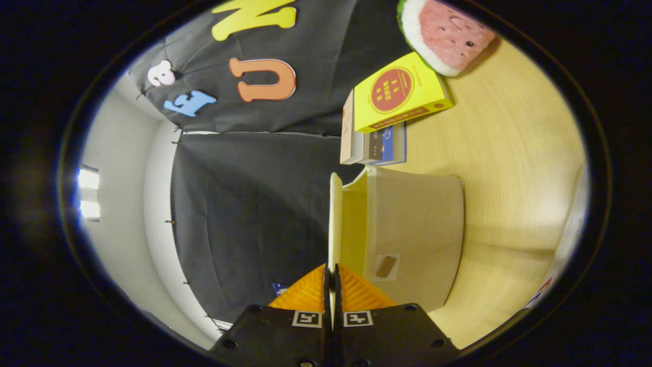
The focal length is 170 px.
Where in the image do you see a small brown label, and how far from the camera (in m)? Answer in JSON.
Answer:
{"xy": [386, 266], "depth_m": 0.156}

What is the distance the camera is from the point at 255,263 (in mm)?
933

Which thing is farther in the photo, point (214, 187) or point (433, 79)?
point (214, 187)

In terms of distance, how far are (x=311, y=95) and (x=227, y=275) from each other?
1.37m

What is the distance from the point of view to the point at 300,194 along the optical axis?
3.328 ft

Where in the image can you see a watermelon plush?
[443, 32]

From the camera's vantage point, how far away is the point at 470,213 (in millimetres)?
185

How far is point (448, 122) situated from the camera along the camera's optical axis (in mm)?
236

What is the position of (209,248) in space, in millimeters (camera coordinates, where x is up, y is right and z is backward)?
(-509, -827, -907)

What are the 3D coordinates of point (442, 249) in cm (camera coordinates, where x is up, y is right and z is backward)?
(-10.0, 15.3, -17.0)

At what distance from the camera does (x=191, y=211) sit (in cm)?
94.9

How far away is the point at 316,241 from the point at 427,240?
0.91 meters

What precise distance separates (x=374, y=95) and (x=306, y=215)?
2.747 ft

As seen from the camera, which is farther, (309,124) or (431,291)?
(309,124)

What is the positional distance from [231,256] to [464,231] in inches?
48.03

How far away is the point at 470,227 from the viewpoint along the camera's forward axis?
180 millimetres

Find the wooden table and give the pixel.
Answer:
(512,154)

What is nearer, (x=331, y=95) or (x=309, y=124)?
(x=331, y=95)

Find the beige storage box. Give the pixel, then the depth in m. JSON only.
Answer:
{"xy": [416, 234], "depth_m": 0.168}

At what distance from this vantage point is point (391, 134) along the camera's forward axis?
391 mm

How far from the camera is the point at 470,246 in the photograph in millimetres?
169
